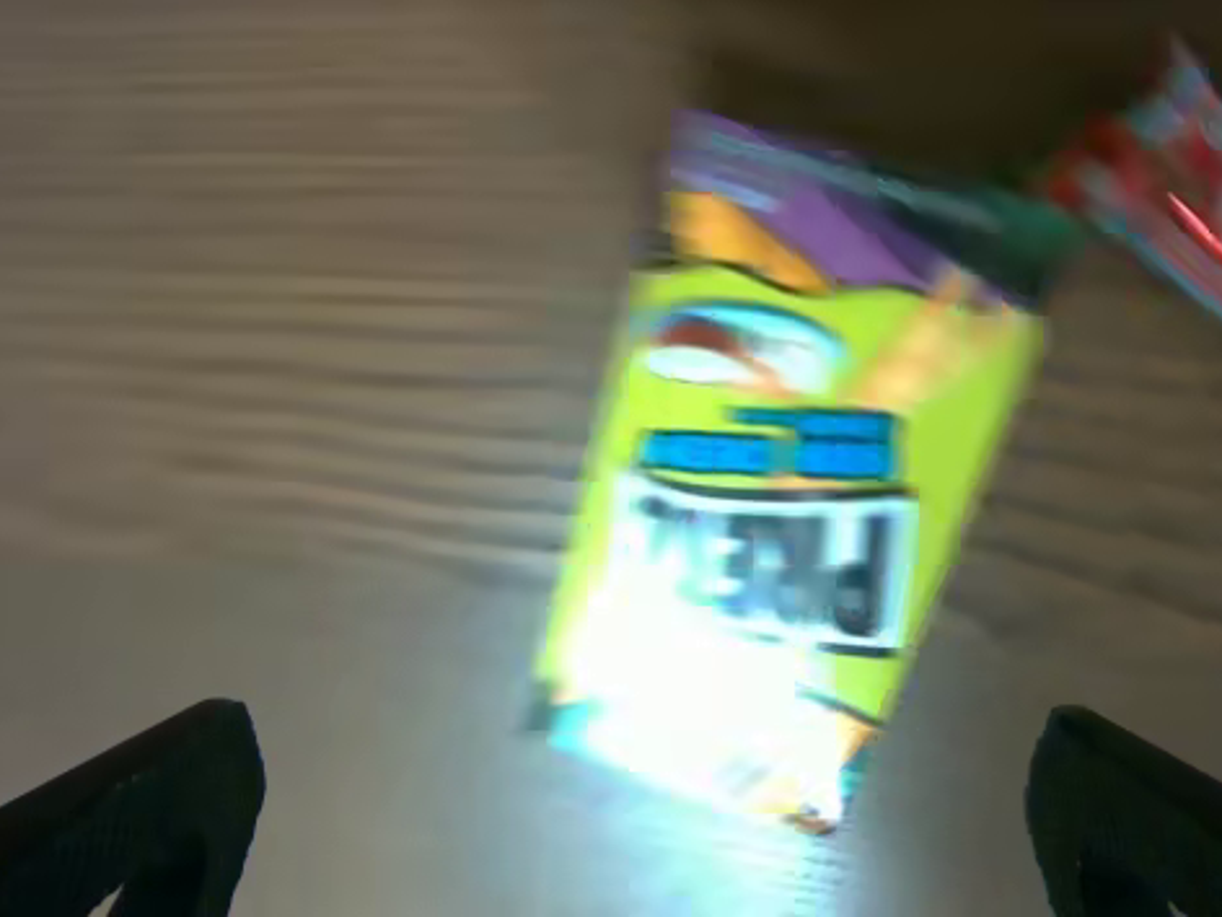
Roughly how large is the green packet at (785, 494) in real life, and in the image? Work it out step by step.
Actual size ~ 14.6 cm
Opposite edges: (698, 796), (879, 172)
Size in pixels = sqrt((879 - 698)**2 + (796 - 172)**2) = 650 px
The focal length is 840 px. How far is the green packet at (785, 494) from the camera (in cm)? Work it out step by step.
Distance from the camera = focal length * actual size / size in pixels = 840 * 14.6 / 650 = 18.9 cm
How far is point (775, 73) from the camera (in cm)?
18.6
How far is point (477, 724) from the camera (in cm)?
23.9
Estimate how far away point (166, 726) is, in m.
0.082
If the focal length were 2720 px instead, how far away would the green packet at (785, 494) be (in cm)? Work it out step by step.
Distance from the camera = focal length * actual size / size in pixels = 2720 * 14.6 / 650 = 61.1 cm
